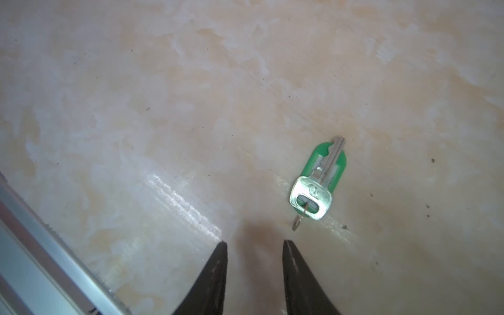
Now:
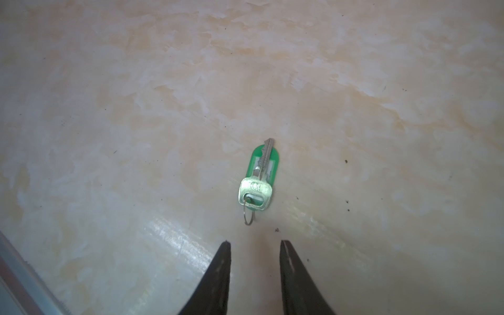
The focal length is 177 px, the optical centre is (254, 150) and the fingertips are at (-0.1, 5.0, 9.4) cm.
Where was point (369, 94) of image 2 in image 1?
[472, 82]
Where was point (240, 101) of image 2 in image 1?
[309, 66]
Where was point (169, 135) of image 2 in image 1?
[217, 98]
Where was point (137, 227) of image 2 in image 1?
[180, 203]
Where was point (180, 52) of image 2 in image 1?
out of view
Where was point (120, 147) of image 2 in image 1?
[154, 104]
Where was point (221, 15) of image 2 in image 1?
out of view
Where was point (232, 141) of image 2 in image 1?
[297, 116]
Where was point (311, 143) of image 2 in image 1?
[393, 133]
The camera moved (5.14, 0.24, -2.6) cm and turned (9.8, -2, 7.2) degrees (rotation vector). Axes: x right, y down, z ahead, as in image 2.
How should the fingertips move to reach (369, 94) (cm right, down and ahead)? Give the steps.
Match in image 1: (472, 82)
Lens distortion: small
Corrected for the turn = (472, 82) rotated by (-9.8, 2, -7.2) degrees = (465, 87)
Shift in x = 465 − 369 = 96 px
Pixels from centre = 465 − 254 = 211 px
Depth = (focal length × move right − pixels from centre × move ahead) ÷ shift = (177 × 5.14 − 211 × (-2.6)) ÷ 96 = (909.78 − (-548.6)) ÷ 96 = 1458.38 ÷ 96 = 15.2 cm
Right of the camera ≈ 9.9 cm
Down from the camera ≈ -4.4 cm
Offset = (right, down, depth) − fingertips = (9.9, -4.4, 15.2) − (-0.1, 5.0, 9.4) = (10.0, -9.4, 5.8) cm
If I closed now, would that point be between the fingertips? no
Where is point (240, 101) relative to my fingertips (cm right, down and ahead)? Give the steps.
Match in image 1: (309, 66)
Lens distortion: small
Corrected for the turn = (309, 66) rotated by (-9.8, 2, -7.2) degrees = (303, 94)
Shift in x = 303 − 240 = 63 px
Pixels from centre = 303 − 254 = 49 px
Depth = (focal length × move right − pixels from centre × move ahead) ÷ shift = (177 × 5.14 − 49 × (-2.6)) ÷ 63 = (909.78 − (-127.4)) ÷ 63 = 1037.18 ÷ 63 = 16.5 cm
Right of the camera ≈ -1.4 cm
Down from the camera ≈ -4.2 cm
Offset = (right, down, depth) − fingertips = (-1.4, -4.2, 16.5) − (-0.1, 5.0, 9.4) = (-1.3, -9.2, 7.1) cm
If I closed now, would that point be between the fingertips? no
